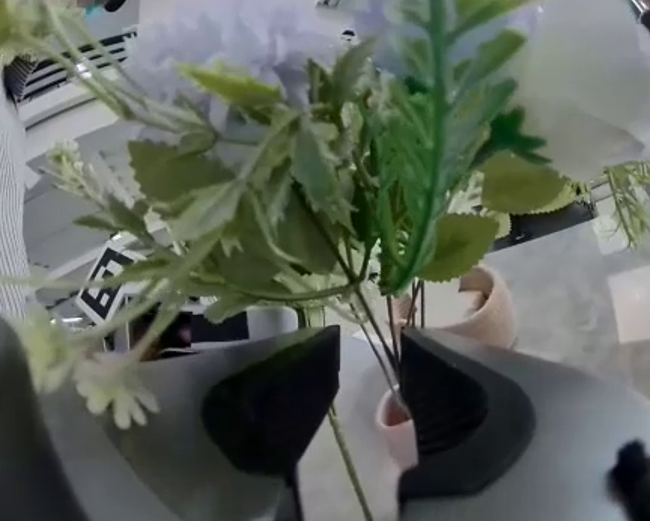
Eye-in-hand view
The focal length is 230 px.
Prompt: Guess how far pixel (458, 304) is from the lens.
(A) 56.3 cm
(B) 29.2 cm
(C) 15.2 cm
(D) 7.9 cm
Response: (B) 29.2 cm

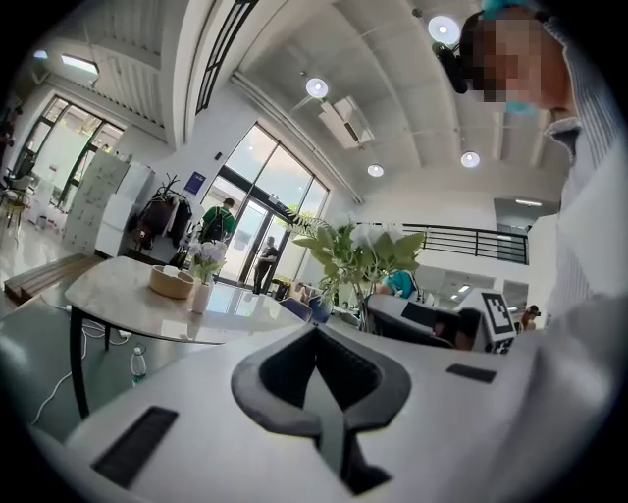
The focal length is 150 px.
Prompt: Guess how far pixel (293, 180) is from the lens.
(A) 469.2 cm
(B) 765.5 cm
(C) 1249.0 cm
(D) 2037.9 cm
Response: (A) 469.2 cm

